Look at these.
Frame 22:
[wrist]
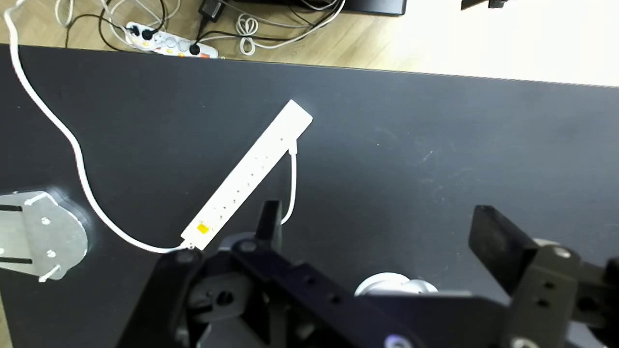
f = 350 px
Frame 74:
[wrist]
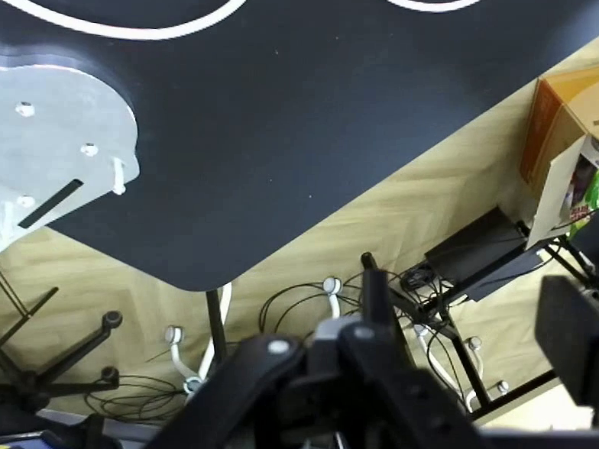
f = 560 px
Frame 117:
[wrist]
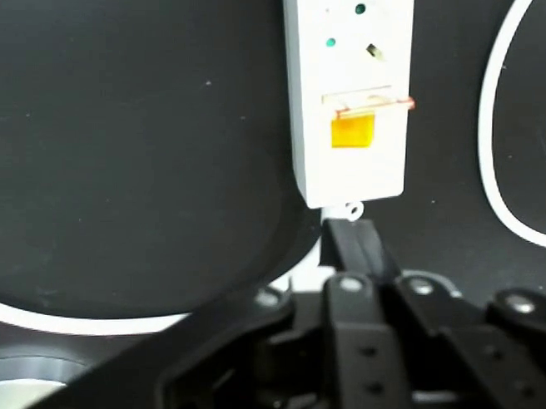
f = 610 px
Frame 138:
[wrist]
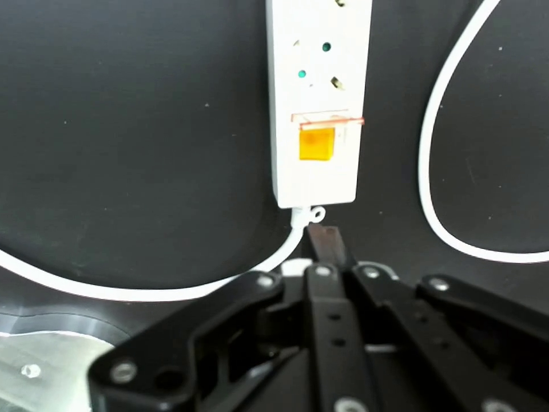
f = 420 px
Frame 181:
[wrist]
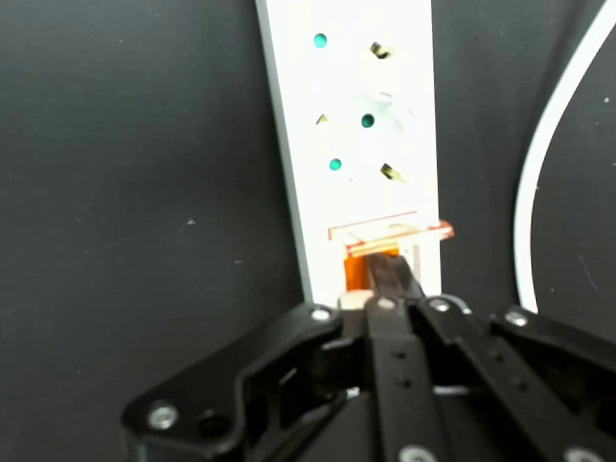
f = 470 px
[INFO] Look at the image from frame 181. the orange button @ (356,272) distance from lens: 16.7 centimeters.
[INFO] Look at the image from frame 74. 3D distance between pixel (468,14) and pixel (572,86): 118.6 centimeters.
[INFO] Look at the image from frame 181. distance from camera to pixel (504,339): 11.4 centimeters.
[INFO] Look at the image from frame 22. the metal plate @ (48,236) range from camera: 68.1 centimeters.
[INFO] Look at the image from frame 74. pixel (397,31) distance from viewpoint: 61.1 centimeters.
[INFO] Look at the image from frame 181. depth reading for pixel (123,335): 20.5 centimeters.
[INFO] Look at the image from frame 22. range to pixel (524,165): 65.3 centimeters.
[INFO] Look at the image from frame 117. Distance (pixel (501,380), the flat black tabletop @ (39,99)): 25.9 centimeters.
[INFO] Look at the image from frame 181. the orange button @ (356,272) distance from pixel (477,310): 9.7 centimeters.
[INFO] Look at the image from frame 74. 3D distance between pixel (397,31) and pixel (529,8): 15.9 centimeters.
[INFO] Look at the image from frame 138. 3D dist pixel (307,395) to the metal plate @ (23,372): 35.5 centimeters.
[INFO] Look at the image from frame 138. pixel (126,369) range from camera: 8.4 centimeters.
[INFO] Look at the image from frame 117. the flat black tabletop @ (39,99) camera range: 29.1 centimeters.
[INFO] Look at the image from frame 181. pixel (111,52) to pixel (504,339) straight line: 15.6 centimeters.
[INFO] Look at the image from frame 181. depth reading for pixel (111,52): 16.6 centimeters.
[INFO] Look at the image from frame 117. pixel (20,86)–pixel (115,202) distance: 7.9 centimeters.
